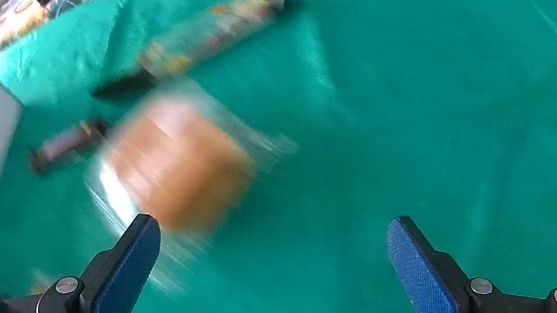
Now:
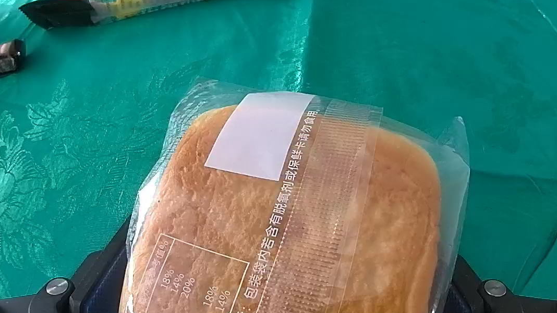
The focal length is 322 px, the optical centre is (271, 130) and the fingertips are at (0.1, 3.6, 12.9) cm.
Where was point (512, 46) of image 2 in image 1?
[468, 2]
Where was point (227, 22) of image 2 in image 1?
[258, 57]
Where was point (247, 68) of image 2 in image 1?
[290, 90]
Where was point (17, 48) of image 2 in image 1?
[101, 124]
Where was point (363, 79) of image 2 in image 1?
[371, 73]
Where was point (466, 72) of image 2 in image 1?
[440, 43]
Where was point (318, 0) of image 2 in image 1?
[319, 19]
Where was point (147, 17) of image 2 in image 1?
[196, 70]
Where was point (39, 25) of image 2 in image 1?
[106, 103]
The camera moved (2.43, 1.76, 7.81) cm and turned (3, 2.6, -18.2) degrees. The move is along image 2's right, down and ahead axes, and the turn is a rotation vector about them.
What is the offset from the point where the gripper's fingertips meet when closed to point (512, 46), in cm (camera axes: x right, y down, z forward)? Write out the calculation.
Match in image 1: (468, 2)
Lens distortion: too large to triangulate
Estimated depth: about 17.9 cm
Right of the camera: about 17.4 cm
Down from the camera: about -6.2 cm
Offset = (right, down, depth) - fingertips = (17.4, -6.2, 17.9) - (0.1, 3.6, 12.9) = (17.3, -9.8, 5.0) cm
If I closed now, would that point be between the fingertips? no
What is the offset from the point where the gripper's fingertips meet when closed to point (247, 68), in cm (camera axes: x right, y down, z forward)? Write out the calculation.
Match in image 1: (290, 90)
Lens distortion: small
Corrected for the turn = (290, 90) rotated by (-3, -2.6, 18.2) degrees = (284, 112)
Disparity in y = 112 - 68 = 44 px
Pixels from centre = 112 - 130 = -18 px
Depth = (focal length * move down - pixels from centre * move ahead) / disparity = (322 * 1.76 - (-18) * 7.81) / 44 = (566.72 - (-140.58)) / 44 = 707.3 / 44 = 16.1 cm
Right of the camera = (x - centre x) * depth / focal length = (247 - 271) * 16.1 / 322 = -1.2 cm
Down from the camera = (y - centre y) * depth / focal length = (68 - 130) * 16.1 / 322 = -3.1 cm
Offset = (right, down, depth) - fingertips = (-1.2, -3.1, 16.1) - (0.1, 3.6, 12.9) = (-1.3, -6.7, 3.2) cm
If I closed now, would that point be between the fingertips? no
